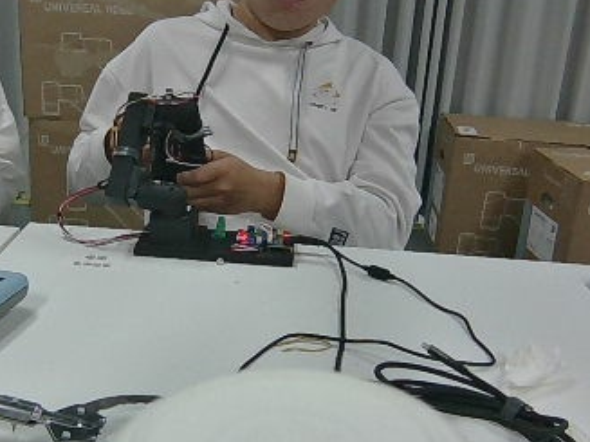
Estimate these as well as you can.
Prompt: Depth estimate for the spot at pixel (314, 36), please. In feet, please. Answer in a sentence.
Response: It's about 4.6ft away.

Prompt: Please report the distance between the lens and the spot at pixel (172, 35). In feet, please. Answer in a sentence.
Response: The camera is 4.6ft from the spot at pixel (172, 35).

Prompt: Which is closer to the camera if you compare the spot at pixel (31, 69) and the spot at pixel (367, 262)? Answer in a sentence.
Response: The closer one is the spot at pixel (367, 262).

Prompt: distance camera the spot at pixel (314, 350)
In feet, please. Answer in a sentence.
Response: The spot at pixel (314, 350) sits about 2.7ft away.

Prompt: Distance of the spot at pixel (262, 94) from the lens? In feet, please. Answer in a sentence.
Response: I'd estimate 4.5ft.

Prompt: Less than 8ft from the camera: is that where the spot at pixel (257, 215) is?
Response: Yes.

